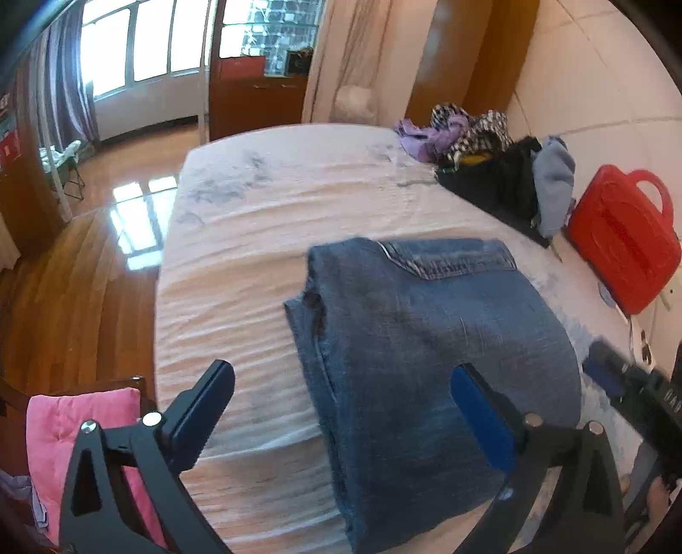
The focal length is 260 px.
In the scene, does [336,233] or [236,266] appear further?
[336,233]

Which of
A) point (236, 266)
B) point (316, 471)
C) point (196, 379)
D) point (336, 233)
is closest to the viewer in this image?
point (316, 471)

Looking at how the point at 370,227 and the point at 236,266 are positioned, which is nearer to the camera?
the point at 236,266

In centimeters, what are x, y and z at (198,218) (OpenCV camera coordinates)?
(-16.0, -7.9, 26.1)

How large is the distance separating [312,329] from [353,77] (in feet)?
5.366

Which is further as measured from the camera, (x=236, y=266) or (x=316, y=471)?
(x=236, y=266)

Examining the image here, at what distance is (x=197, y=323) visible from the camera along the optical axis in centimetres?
17.9

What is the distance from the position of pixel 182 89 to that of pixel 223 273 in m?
3.220

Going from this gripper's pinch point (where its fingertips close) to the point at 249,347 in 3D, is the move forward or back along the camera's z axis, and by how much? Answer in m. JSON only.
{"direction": "forward", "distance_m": 0.045}

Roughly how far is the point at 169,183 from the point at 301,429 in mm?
2041

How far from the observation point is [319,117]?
1373 mm

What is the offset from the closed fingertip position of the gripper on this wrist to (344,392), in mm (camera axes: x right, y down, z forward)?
(2, 15, -12)

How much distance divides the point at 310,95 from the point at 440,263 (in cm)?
160.7

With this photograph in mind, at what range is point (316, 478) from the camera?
0.125 meters

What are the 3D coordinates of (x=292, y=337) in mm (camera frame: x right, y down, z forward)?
(-35, 36, 188)

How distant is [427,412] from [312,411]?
75 mm

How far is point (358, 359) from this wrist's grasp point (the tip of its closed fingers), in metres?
0.010

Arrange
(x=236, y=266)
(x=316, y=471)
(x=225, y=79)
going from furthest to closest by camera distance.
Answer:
(x=225, y=79), (x=236, y=266), (x=316, y=471)

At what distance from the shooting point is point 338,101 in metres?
1.253

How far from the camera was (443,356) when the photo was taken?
0.434ft

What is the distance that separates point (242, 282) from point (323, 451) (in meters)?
0.148

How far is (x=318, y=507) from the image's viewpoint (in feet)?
0.372

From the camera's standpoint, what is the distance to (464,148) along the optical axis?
0.401 metres

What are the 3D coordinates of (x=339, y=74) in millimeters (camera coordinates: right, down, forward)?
(2, -1209, 1122)

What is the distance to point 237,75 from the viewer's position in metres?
1.104

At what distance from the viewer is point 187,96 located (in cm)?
198.3

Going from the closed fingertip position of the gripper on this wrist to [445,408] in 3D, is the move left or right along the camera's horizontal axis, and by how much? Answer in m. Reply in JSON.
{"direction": "right", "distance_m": 0.053}
